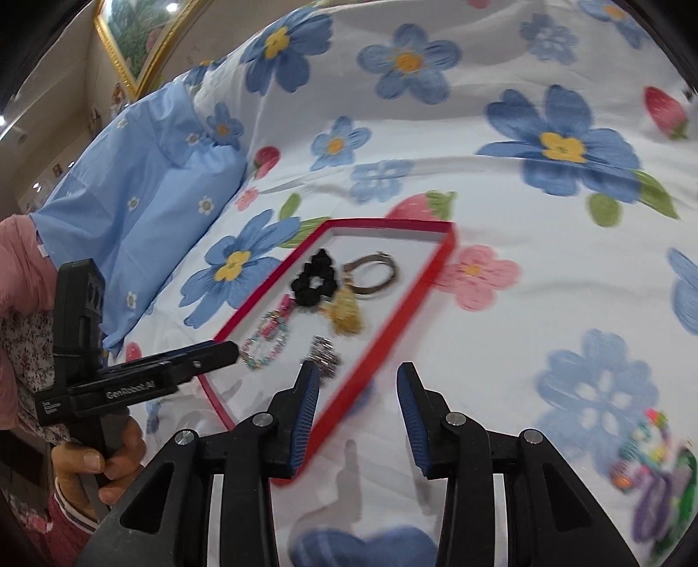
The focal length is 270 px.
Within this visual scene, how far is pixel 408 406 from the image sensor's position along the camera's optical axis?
0.097 metres

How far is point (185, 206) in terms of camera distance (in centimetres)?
57.2

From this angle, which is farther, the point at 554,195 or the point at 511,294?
the point at 554,195

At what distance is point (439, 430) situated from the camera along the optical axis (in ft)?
0.247

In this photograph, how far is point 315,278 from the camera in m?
0.331

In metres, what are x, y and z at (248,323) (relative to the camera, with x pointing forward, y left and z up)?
(0.333, 0.138, -0.031)

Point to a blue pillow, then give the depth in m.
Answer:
(144, 210), 0.582 m

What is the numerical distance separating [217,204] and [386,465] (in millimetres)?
710

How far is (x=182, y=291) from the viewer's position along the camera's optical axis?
1.584 feet

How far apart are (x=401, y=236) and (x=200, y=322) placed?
0.331m

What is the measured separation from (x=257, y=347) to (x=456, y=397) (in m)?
0.226

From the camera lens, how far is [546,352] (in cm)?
15.9

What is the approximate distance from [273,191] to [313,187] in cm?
12.7

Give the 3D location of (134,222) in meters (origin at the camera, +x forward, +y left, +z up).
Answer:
(0.568, 0.646, 0.227)

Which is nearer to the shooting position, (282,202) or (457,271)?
(457,271)

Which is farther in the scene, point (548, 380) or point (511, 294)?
point (511, 294)

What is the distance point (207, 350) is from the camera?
17.1 cm

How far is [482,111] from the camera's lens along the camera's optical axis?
0.333m
